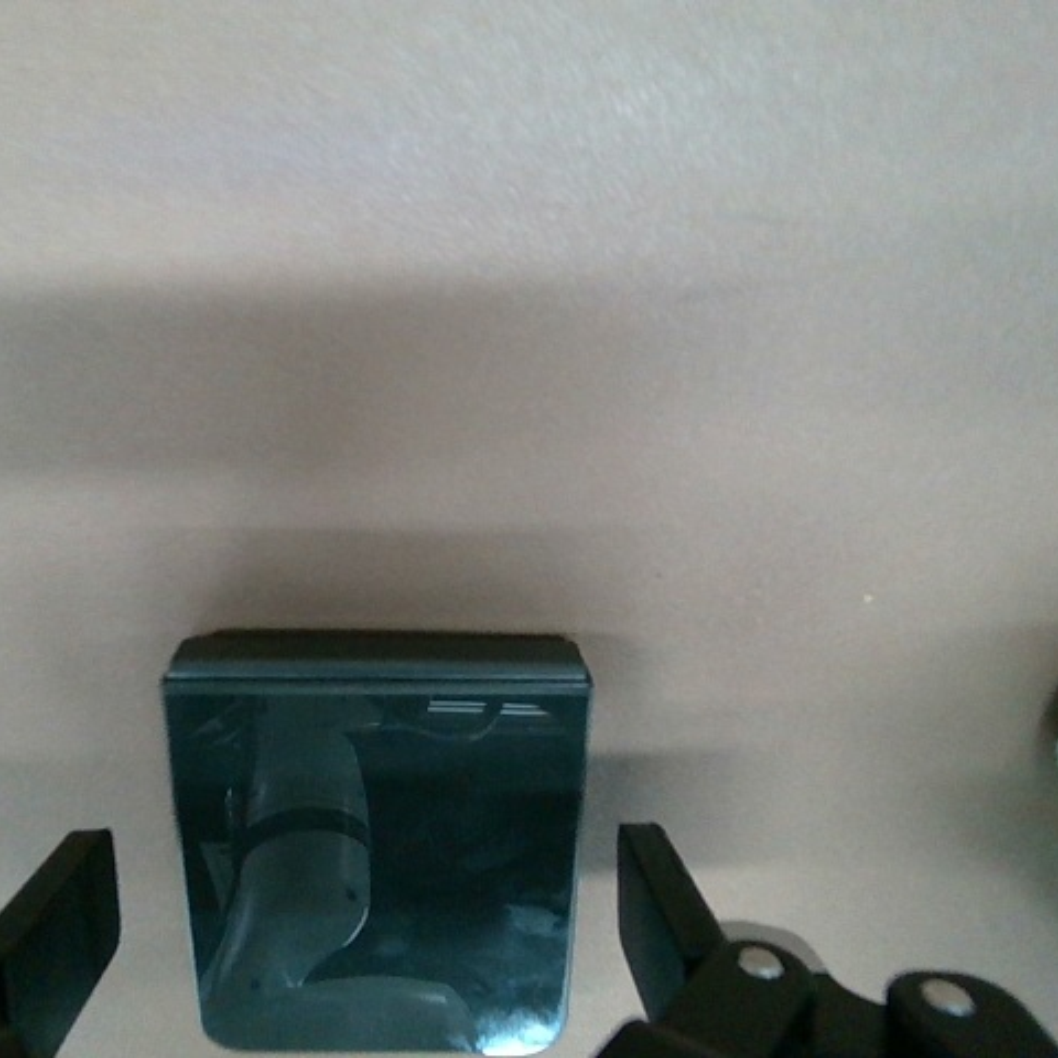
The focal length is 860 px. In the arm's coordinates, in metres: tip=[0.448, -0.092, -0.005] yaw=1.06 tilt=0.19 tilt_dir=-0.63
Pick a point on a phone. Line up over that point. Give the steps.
Phone: pixel (371, 838)
Going straight down, the gripper lands at: (367, 842)
Offset right in the image: about 0.001 m
Offset up in the image: about 0.012 m
Image right, in the arm's axes = (cos(yaw), sin(yaw)) = (cos(1.06), sin(1.06)) = (0.489, 0.872)
Image up, in the arm's axes = (-sin(yaw), cos(yaw)) = (-0.872, 0.489)
Move = offset right * image right + offset up * image up = 0.001 * (0.489, 0.872) + 0.012 * (-0.872, 0.489) = (-0.010, 0.007) m
Target = tip + move = (0.448, -0.092) + (-0.010, 0.007) = (0.438, -0.085) m
Distance to move = sqrt((-0.010)^2 + 0.007^2) = 0.012 m
Lined up before the move (within 0.02 m)? 0.012 < 0.02, so yes
